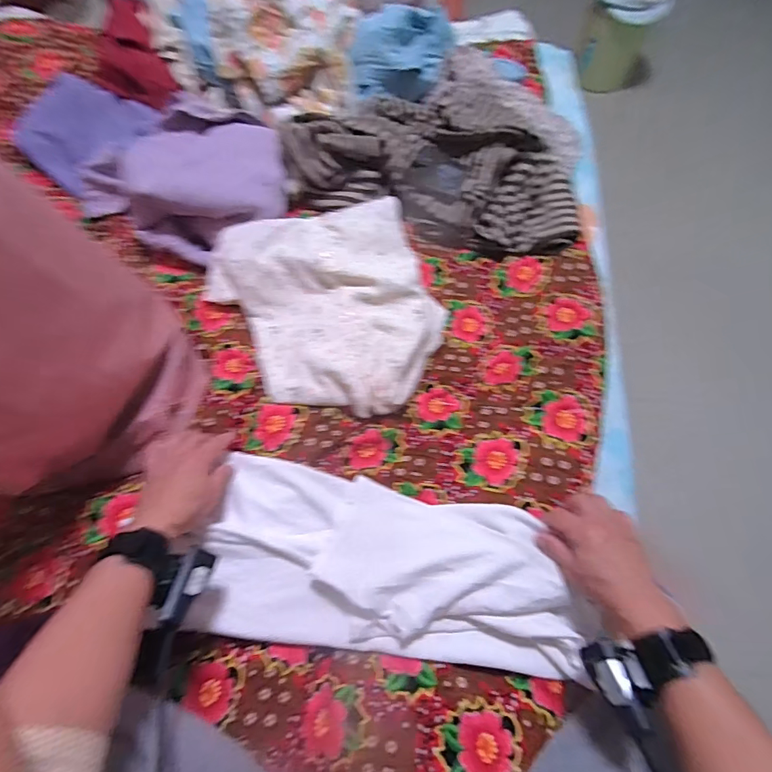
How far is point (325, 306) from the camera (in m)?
0.570
